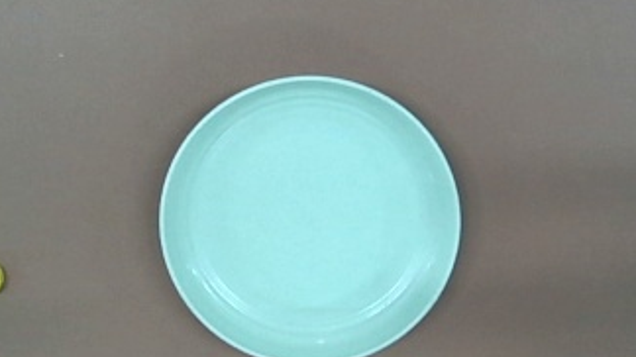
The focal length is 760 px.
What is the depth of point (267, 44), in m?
0.500
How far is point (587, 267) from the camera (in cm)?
54.0
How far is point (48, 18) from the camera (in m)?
0.493
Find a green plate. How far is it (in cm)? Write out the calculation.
Location: (309, 195)
Endpoints: (206, 117), (412, 324)
Size in pixels = sqrt((412 - 206)^2 + (324 - 117)^2) = 292 px
Actual size ≈ 19.8 cm
Depth = focal length * actual size / size in pixels = 760 * 19.8 / 292 = 51.5 cm
